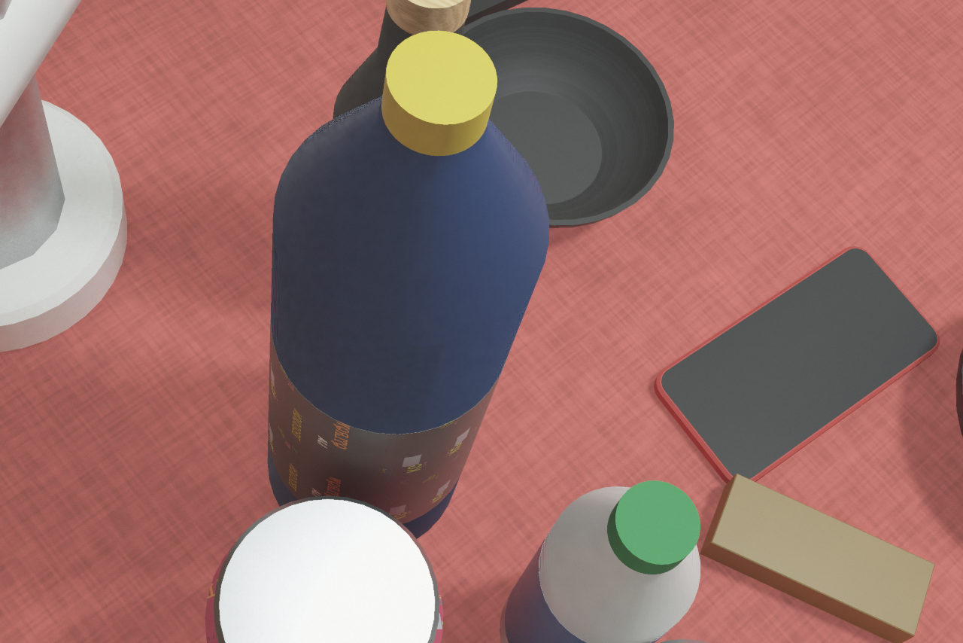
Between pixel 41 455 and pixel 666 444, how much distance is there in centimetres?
29.0

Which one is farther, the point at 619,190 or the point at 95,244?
the point at 619,190

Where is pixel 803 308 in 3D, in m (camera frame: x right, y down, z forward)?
(0.162, -0.007, 0.722)

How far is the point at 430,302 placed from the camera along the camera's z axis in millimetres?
428

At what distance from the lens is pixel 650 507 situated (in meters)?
0.496

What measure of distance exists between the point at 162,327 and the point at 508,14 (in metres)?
0.237

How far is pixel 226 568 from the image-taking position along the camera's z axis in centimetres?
51.3

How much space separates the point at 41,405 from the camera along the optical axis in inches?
25.72

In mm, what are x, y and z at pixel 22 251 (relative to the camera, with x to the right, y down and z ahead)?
(-204, -31, 638)

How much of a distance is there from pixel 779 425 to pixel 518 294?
0.286 meters

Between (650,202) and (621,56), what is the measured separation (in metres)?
0.077

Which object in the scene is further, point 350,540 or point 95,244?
point 95,244

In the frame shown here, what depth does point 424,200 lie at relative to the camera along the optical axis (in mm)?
406

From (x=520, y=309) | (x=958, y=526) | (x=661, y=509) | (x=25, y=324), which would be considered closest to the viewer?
(x=520, y=309)

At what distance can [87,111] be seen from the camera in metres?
0.721

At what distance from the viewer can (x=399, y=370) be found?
45.5 cm

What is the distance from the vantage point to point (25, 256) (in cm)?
64.3

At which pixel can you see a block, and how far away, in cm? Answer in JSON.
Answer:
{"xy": [818, 559], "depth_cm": 65.4}

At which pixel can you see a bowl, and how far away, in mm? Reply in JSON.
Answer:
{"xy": [577, 110], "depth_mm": 758}
